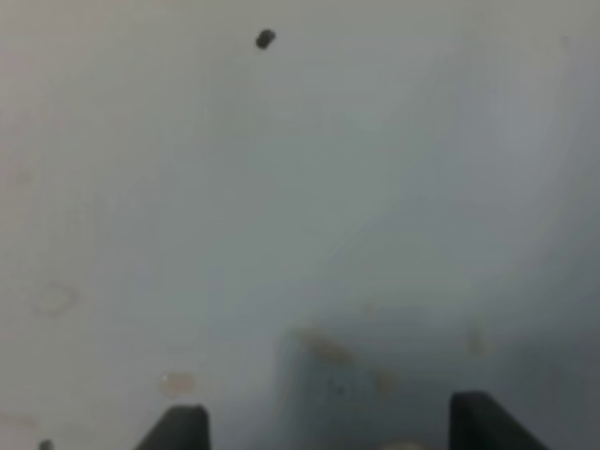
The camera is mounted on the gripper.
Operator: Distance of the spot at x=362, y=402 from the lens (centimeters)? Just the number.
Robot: 16.2
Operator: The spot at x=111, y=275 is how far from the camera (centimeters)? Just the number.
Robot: 15.4
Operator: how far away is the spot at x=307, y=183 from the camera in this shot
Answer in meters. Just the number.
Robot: 0.154
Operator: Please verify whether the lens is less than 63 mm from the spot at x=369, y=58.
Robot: no
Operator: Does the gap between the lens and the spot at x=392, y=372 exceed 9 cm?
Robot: yes
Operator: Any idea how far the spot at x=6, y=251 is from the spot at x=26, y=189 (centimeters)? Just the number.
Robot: 1.4
